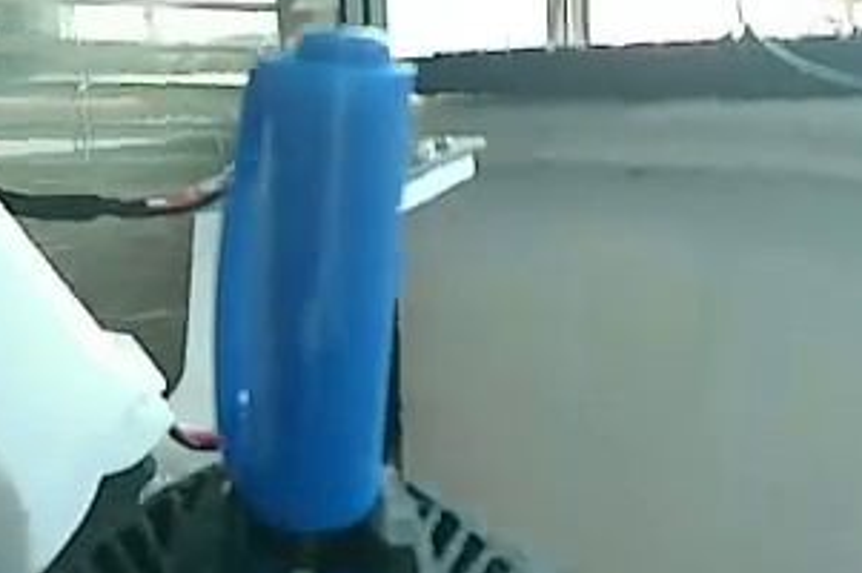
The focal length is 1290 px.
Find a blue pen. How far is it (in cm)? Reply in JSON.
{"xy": [307, 282], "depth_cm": 11.1}
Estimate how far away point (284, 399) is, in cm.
11.5
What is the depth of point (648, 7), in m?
0.845
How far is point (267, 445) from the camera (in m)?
0.117
